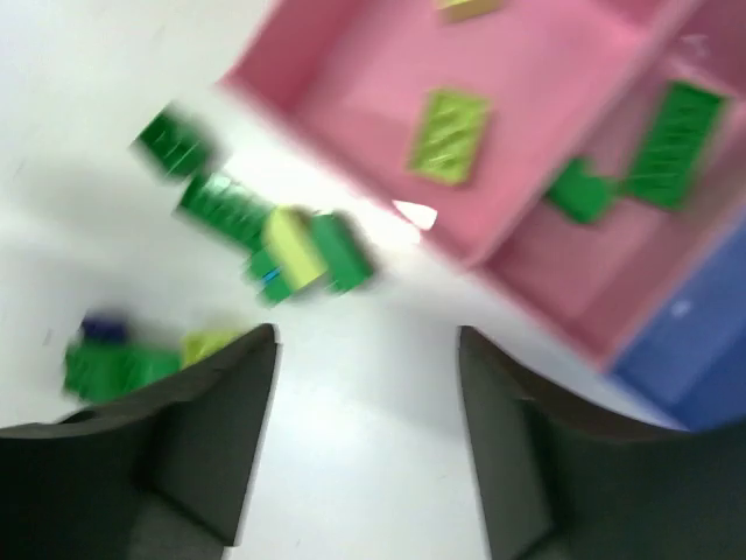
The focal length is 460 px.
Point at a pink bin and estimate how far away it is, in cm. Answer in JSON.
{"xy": [350, 70], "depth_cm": 27.7}
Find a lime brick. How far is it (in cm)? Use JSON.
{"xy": [449, 133], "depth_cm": 24.8}
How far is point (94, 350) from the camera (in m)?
0.279
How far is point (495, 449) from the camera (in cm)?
9.9
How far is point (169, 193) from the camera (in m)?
0.302
